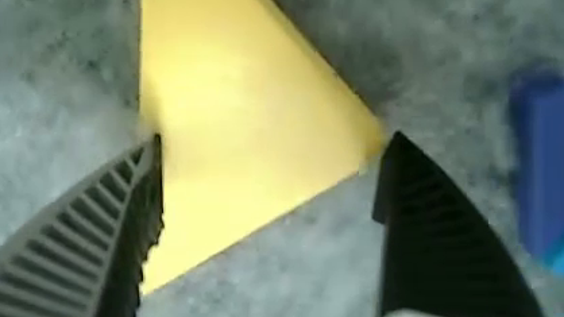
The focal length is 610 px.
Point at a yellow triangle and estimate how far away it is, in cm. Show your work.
Position in the image: (261, 126)
Edge pixels: (140, 81), (338, 78)
Apparent size = √((338 − 140)² + (81 − 78)²) = 198 px
Physical size ≈ 4.1 cm
Depth = focal length × physical size / apparent size = 610 × 4.1 / 198 = 12.6 cm
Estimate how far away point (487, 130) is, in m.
0.144
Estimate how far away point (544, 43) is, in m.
0.133
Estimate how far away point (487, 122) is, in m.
0.143
